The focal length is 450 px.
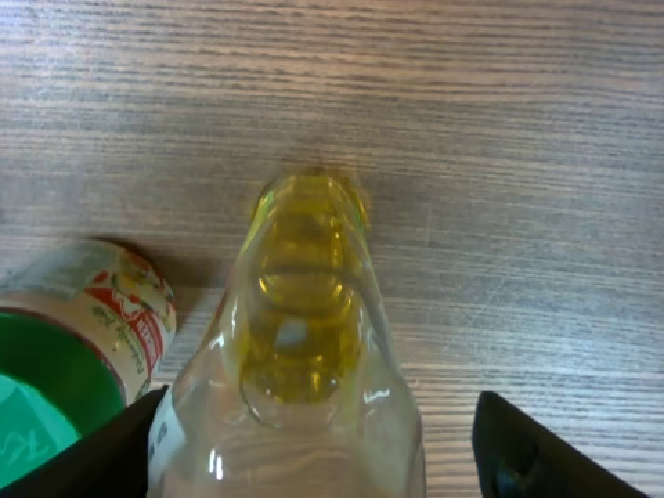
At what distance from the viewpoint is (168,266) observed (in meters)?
0.191

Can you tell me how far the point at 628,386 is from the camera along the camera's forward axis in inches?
8.63

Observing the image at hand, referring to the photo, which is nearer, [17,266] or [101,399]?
[101,399]

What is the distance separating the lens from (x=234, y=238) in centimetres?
18.6

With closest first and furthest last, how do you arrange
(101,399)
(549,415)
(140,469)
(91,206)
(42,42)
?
(140,469) < (101,399) < (42,42) < (91,206) < (549,415)

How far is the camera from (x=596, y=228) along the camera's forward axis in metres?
0.187

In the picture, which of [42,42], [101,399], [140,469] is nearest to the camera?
[140,469]

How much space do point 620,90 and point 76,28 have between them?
0.648ft

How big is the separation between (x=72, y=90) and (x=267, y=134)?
7.4cm

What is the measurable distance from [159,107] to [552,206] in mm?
159

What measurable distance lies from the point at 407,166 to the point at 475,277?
0.058 metres

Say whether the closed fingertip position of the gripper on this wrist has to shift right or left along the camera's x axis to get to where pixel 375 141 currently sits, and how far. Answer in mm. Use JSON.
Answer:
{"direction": "right", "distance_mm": 19}

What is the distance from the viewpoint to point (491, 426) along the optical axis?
0.085 m

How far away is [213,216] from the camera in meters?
0.183

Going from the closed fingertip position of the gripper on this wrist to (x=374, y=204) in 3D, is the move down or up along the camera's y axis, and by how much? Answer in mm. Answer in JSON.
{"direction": "up", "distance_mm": 53}

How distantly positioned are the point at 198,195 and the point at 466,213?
4.28 inches

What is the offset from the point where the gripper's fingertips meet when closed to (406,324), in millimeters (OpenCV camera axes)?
(35, -1, 109)

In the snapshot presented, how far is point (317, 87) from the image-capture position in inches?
6.46

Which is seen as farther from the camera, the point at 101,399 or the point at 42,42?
the point at 42,42

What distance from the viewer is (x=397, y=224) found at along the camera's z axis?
0.185 meters

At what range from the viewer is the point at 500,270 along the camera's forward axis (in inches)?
7.63

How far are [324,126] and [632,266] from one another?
0.145m

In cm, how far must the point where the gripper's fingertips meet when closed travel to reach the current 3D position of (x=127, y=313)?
9.3

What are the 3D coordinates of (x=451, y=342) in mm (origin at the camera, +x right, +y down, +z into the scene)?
(55, 43, 208)

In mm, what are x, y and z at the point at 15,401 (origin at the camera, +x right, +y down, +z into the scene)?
(-82, 40, 114)

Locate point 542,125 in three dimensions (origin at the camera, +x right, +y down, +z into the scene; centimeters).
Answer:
(8.0, -4.7, 17.0)

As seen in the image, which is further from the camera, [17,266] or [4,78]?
[17,266]
